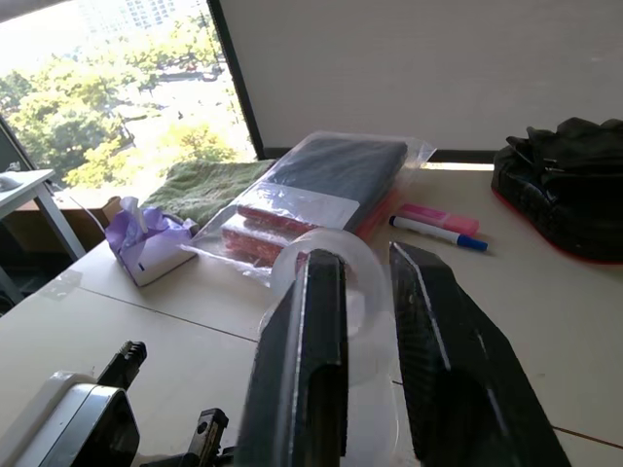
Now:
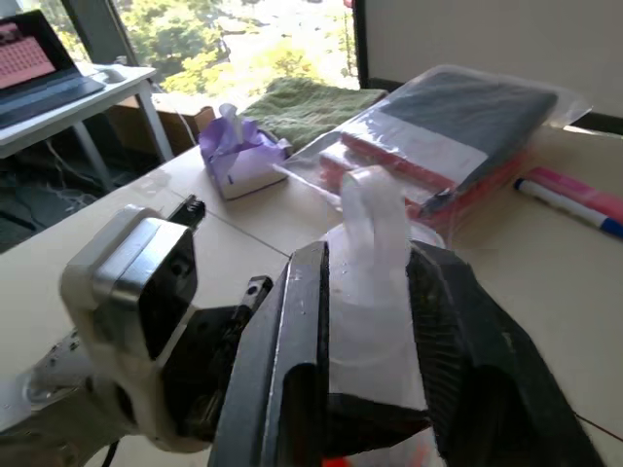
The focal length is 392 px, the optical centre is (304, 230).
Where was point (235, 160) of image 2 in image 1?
[143, 248]
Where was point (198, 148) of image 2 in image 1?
[106, 242]
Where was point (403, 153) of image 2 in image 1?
[292, 214]
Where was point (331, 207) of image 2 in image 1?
[238, 273]
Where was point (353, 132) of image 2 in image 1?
[248, 203]
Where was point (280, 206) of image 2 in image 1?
[194, 282]
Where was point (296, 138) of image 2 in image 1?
[200, 216]
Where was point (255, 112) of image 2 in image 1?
[159, 198]
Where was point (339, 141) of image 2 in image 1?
[236, 213]
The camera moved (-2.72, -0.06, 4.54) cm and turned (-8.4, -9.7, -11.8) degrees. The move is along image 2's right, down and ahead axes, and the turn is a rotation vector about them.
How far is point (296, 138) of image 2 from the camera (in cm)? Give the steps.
In image 1: (200, 216)
Lens distortion: small
Corrected for the turn = (200, 216) rotated by (8.4, 9.7, 11.8) degrees = (278, 145)
Disparity in x = 278 - 296 = -18 px
Pixels from centre = 278 - 304 = -26 px
Depth = (focal length · move right - pixels from centre · move ahead) / disparity = (392 · (-2.72) - (-26) · 4.54) / (-18) = (-1066.24 - (-118.04)) / (-18) = -948.2 / (-18) = 52.7 cm
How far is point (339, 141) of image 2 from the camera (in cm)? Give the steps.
In image 1: (236, 213)
Lens distortion: small
Corrected for the turn = (236, 213) rotated by (8.4, 9.7, 11.8) degrees = (313, 149)
Disparity in x = 313 - 339 = -26 px
Pixels from centre = 313 - 304 = 9 px
Depth = (focal length · move right - pixels from centre · move ahead) / disparity = (392 · (-2.72) - 9 · 4.54) / (-26) = (-1066.24 - 40.86) / (-26) = -1107.1 / (-26) = 42.6 cm
